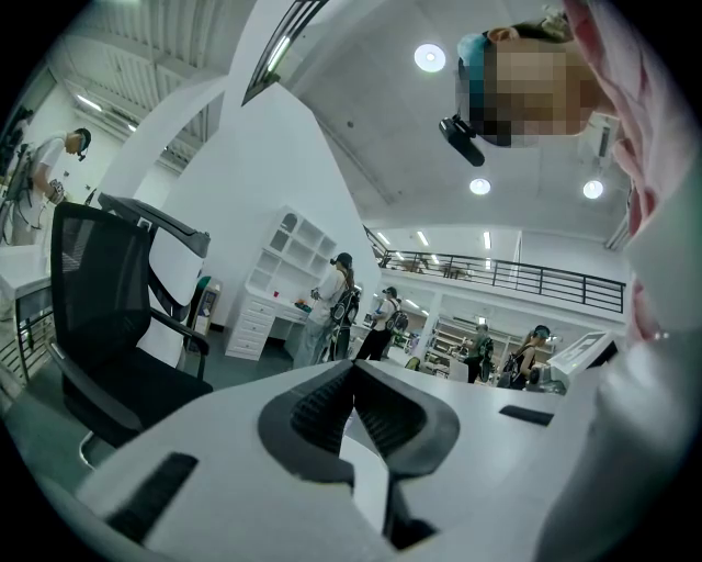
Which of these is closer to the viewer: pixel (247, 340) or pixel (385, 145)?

pixel (247, 340)

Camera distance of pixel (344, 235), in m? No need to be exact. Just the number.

2.9

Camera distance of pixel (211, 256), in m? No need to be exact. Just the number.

1.6

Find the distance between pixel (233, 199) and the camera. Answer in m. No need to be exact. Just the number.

1.6

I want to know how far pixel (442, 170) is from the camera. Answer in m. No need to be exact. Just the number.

4.3

